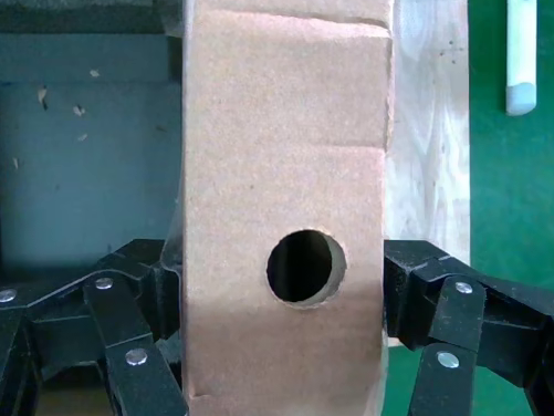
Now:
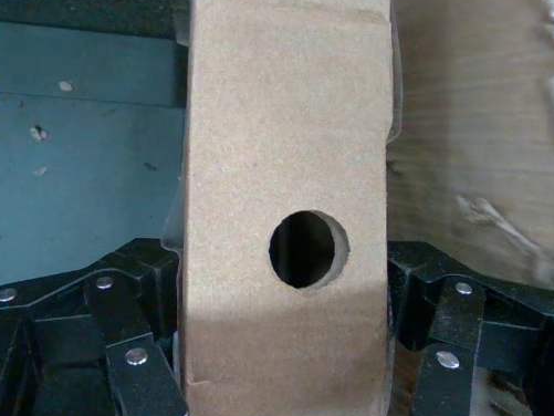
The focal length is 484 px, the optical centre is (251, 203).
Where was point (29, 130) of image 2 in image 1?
[73, 108]
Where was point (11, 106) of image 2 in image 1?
[59, 92]
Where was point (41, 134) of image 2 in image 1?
[81, 111]
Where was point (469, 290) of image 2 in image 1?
on the gripper
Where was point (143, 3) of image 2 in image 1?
[138, 10]
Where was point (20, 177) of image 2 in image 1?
[69, 143]
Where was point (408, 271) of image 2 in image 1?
on the gripper
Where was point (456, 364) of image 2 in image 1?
on the gripper
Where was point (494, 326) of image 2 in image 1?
on the gripper
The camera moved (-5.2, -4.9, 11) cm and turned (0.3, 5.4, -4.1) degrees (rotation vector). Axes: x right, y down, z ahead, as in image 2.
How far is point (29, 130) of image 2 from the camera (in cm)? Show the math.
Match in image 1: (73, 108)
Lens distortion: small
Without the rotation = (73, 108) rotated by (-0.3, -5.4, 4.1) degrees = (27, 92)
Disparity in y = 92 − 130 = -38 px
Pixels from centre = 92 − 203 = -111 px
Depth = (focal length × move down − pixels from centre × move ahead) / disparity = (484 × (-4.9) − (-111) × 11) / (-38) = (-2371.6 − (-1221)) / (-38) = -1150.6 / (-38) = 30.3 cm
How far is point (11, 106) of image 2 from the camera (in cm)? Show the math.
Match in image 1: (59, 92)
Lens distortion: small
Without the rotation = (59, 92) rotated by (-0.3, -5.4, 4.1) degrees = (13, 74)
Disparity in y = 74 − 106 = -32 px
Pixels from centre = 74 − 203 = -129 px
Depth = (focal length × move down − pixels from centre × move ahead) / disparity = (484 × (-4.9) − (-129) × 11) / (-32) = (-2371.6 − (-1419)) / (-32) = -952.6 / (-32) = 29.8 cm
